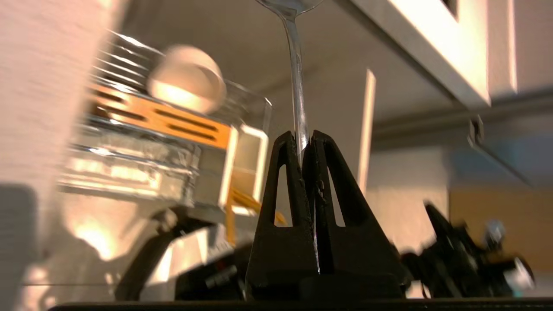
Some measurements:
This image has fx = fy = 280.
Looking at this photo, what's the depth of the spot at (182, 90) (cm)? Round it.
49 cm
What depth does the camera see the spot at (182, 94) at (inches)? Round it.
19 in
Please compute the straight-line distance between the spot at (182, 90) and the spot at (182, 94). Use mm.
6 mm
